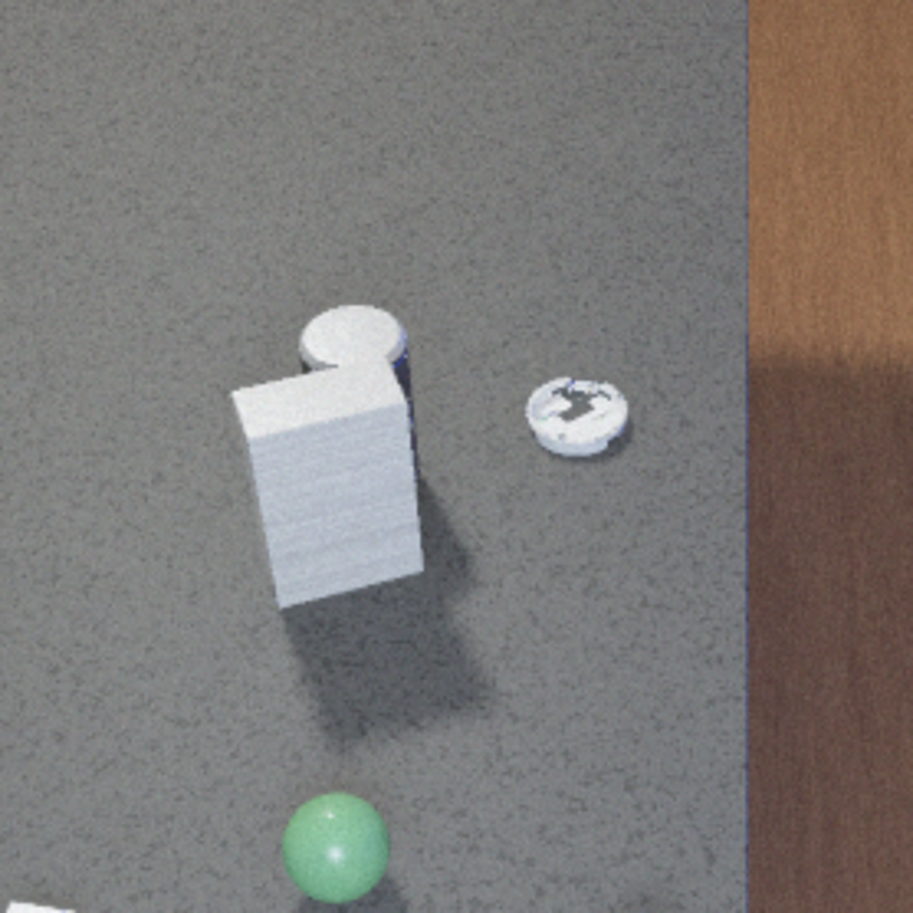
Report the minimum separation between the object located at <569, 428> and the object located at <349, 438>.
Approximately 114mm
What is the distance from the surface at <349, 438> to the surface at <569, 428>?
Approximately 224mm
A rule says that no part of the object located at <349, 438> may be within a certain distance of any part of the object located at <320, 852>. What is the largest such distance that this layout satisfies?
Approximately 175mm
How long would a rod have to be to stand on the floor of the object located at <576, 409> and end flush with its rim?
Approximately 9mm
